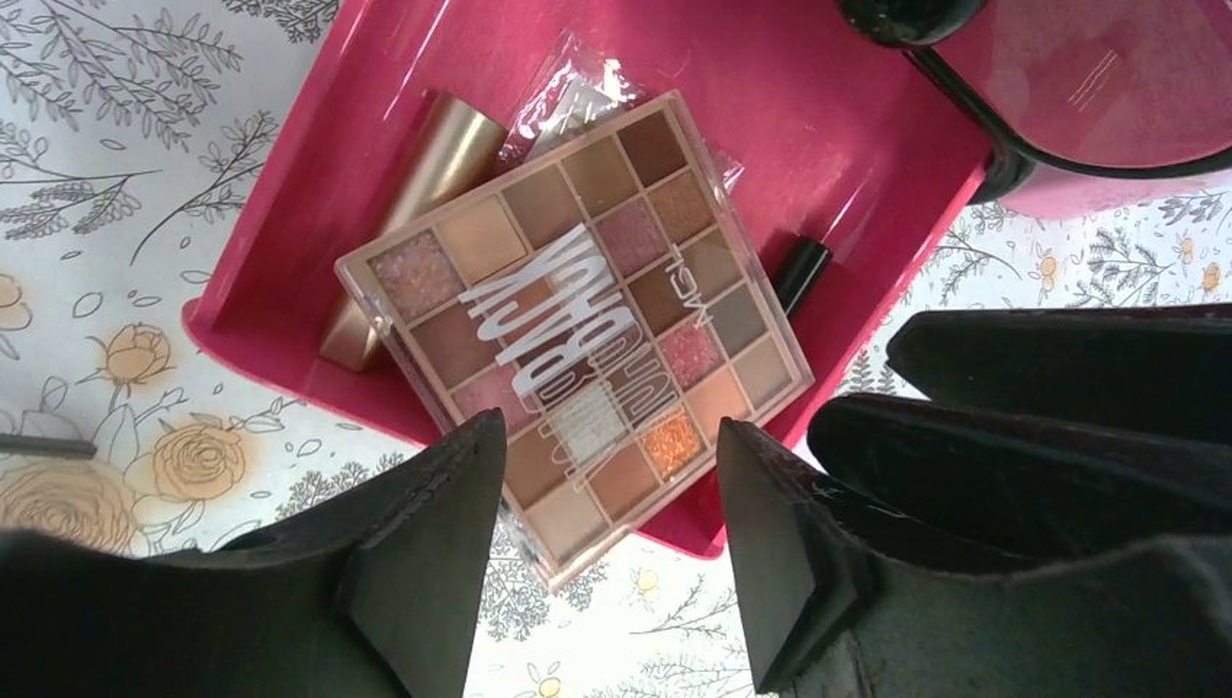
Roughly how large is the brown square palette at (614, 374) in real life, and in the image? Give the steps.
True size ≈ 10.1 cm
Endpoints: (504, 176), (679, 492)
Size in the image = √((679 − 504)² + (492 − 176)²) = 361 px
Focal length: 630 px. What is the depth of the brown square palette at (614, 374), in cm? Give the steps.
Depth = focal length × true size / size in the image = 630 × 10.1 / 361 = 17.6 cm
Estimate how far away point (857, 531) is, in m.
0.081
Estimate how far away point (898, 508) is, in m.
0.095
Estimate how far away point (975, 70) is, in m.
0.146
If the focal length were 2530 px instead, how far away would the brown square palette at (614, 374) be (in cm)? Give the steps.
Depth = focal length × true size / size in the image = 2530 × 10.1 / 361 = 70.8 cm
